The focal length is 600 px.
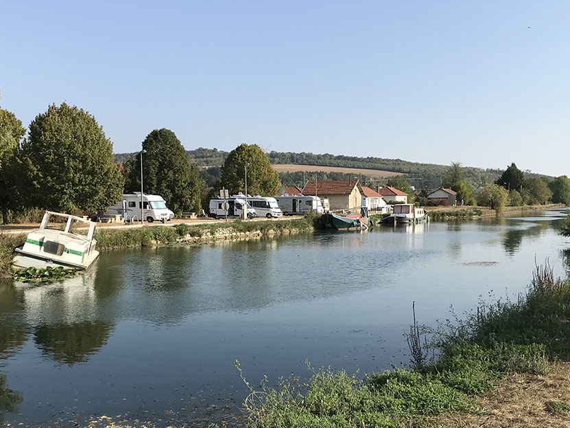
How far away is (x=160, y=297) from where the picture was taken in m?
18.0

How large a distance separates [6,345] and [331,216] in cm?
4333

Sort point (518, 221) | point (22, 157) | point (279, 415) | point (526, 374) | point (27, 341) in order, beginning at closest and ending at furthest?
point (279, 415) → point (526, 374) → point (27, 341) → point (22, 157) → point (518, 221)

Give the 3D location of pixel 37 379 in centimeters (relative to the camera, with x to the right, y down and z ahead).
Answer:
(-415, 277, 1012)

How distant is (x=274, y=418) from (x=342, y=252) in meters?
26.1

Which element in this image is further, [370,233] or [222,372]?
[370,233]

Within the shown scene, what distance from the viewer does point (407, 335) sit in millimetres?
11880

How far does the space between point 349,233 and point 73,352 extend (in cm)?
3833

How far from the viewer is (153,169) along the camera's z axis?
163ft

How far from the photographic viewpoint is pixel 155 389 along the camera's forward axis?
9.37 m

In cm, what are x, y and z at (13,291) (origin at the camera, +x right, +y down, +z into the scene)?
(-853, 244, 1902)

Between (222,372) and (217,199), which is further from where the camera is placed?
(217,199)

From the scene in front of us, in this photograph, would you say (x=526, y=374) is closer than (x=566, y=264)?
Yes

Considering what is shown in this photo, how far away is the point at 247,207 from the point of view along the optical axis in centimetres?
5333

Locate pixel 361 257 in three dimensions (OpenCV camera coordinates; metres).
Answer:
(3.85, 2.19, 29.59)

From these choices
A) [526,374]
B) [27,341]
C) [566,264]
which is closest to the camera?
[526,374]

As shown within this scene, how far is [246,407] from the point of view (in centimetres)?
773

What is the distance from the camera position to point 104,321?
48.6 feet

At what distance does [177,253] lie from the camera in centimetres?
3097

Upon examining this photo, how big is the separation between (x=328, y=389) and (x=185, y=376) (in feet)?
11.3

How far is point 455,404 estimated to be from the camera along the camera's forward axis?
21.7 ft

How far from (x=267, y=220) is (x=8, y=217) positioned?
1835cm

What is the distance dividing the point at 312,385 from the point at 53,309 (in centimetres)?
1081
